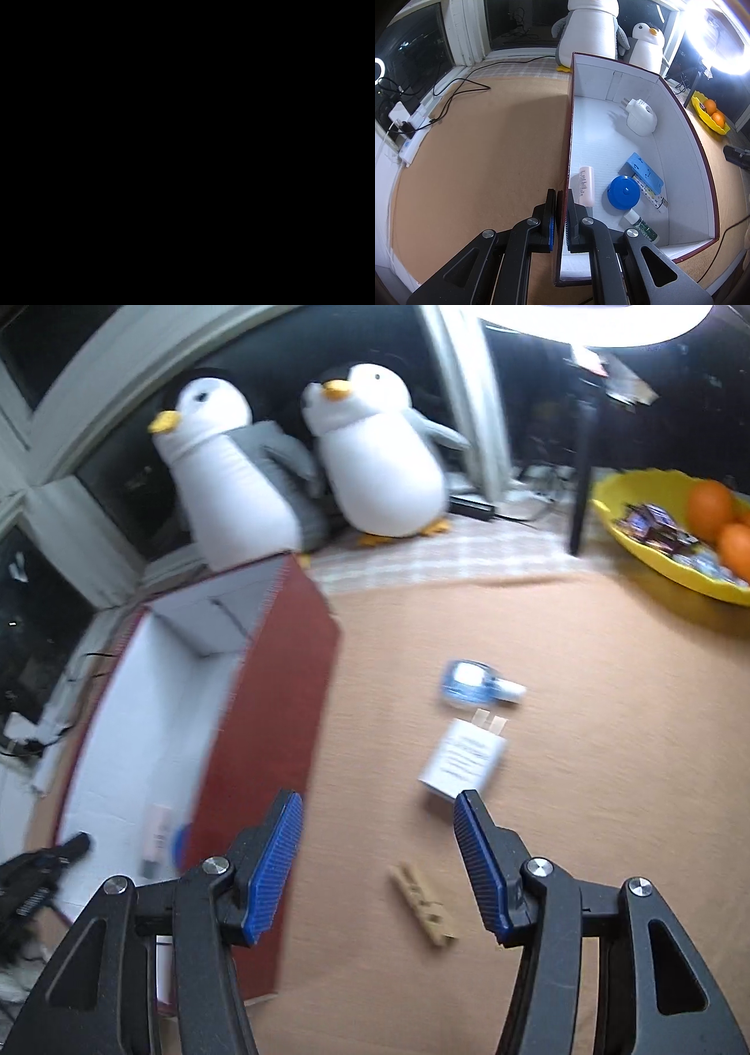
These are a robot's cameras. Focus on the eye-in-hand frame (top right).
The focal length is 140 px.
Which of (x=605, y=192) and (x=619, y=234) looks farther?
(x=605, y=192)

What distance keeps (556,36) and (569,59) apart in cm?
8.6

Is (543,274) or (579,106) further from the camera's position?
(579,106)

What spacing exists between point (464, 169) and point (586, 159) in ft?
0.652

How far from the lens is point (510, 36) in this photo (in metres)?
0.381

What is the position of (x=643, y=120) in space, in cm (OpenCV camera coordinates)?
(15.0, -6.5, 22.4)

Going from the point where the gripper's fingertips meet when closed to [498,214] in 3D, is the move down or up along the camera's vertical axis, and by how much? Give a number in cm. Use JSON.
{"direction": "down", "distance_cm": 4.4}

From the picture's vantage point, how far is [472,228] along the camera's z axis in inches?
6.20

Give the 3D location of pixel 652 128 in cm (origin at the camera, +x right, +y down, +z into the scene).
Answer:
(17.5, -5.3, 23.0)

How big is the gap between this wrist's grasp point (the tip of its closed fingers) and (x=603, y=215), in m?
0.089

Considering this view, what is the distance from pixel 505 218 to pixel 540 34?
1.942 feet

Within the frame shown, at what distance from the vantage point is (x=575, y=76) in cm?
25.7

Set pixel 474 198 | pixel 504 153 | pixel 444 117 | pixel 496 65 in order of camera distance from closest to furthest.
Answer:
pixel 474 198 → pixel 504 153 → pixel 444 117 → pixel 496 65

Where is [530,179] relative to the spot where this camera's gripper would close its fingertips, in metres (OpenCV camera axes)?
(-0.042, -0.001, 0.070)

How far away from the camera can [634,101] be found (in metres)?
0.233

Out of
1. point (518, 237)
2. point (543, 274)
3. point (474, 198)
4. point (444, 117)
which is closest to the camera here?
point (518, 237)

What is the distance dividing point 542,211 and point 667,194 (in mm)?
221

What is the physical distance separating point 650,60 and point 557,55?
276 mm

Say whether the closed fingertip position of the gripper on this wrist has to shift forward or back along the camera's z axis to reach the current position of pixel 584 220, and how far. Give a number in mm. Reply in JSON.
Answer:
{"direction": "back", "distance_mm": 52}

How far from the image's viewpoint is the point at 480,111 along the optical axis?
26.7cm

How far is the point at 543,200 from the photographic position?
0.187 m

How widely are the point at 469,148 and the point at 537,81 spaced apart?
0.753 feet

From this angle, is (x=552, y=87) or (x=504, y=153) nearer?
(x=504, y=153)

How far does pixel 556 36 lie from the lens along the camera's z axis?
0.987 feet

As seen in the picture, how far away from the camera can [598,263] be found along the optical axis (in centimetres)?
4.8

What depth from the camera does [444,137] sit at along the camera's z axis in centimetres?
23.0

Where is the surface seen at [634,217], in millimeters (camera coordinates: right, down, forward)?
(101, 82, 163)
